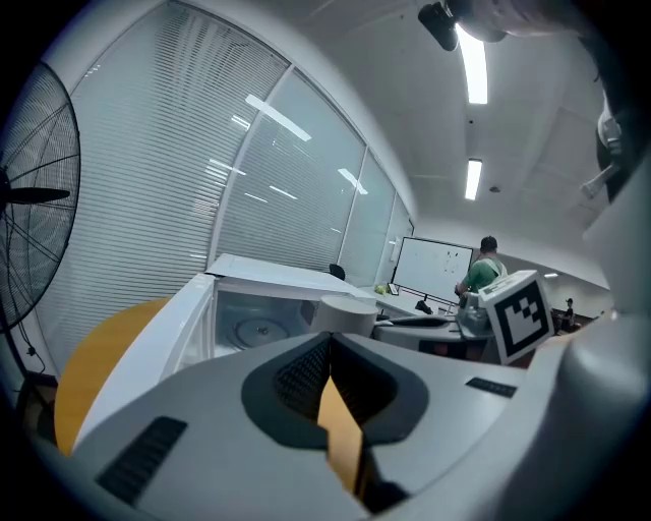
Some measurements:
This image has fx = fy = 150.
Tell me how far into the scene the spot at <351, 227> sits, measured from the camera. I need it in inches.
60.2 in
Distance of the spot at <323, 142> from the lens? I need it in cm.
103.4 cm
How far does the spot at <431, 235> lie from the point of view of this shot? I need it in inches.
136.6 in
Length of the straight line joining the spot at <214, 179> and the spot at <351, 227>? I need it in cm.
122.6 cm
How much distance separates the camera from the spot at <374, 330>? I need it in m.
0.181 m
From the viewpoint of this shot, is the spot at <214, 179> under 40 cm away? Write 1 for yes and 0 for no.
0
